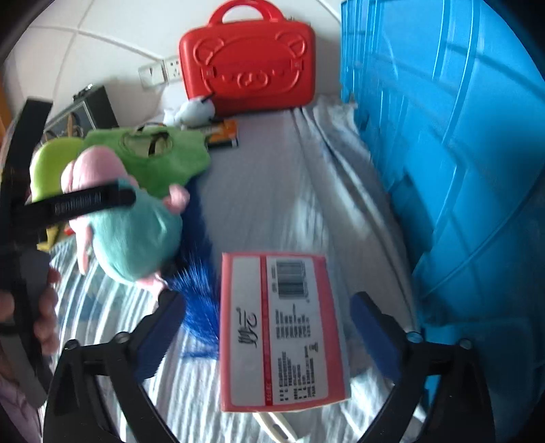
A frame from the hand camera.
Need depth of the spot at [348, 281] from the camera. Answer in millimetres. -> 187 millimetres
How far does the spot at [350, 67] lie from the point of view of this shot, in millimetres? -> 223 millimetres
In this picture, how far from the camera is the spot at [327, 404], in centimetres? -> 9.4 centimetres
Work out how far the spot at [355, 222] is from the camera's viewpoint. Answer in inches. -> 8.8 inches
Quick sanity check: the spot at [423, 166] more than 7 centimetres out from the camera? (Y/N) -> Y
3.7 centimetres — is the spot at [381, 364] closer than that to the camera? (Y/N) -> N
